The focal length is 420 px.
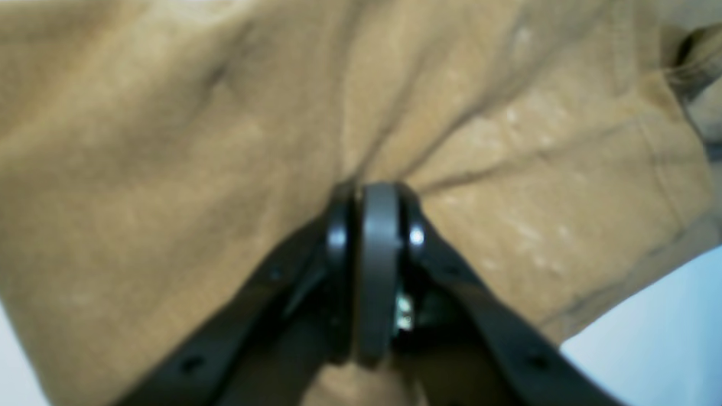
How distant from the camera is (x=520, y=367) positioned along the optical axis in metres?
0.061

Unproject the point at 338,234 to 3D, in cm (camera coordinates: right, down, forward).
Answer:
(-0.5, 0.8, 9.8)

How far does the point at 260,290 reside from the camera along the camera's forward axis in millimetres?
82

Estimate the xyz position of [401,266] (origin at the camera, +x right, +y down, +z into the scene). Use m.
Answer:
(0.010, 0.016, 0.100)

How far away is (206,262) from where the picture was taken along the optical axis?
0.116 m

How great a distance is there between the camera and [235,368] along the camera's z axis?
6.5 cm

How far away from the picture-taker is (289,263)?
0.090m

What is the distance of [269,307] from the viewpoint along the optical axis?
7.8 cm

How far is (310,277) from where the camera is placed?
9.1cm

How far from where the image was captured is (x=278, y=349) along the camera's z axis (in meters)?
0.081

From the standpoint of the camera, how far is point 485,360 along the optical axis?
0.220 feet
